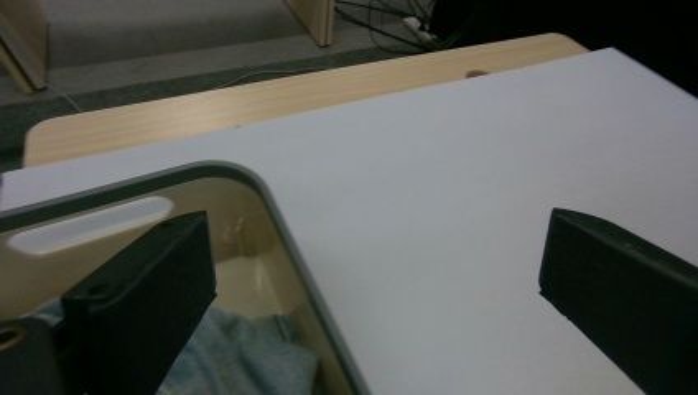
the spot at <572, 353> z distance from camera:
0.284 m
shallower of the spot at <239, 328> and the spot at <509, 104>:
the spot at <239, 328>
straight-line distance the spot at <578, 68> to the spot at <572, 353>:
0.521 m
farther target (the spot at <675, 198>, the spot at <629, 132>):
the spot at <629, 132>
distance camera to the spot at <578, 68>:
0.608 m
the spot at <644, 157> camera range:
0.463 m
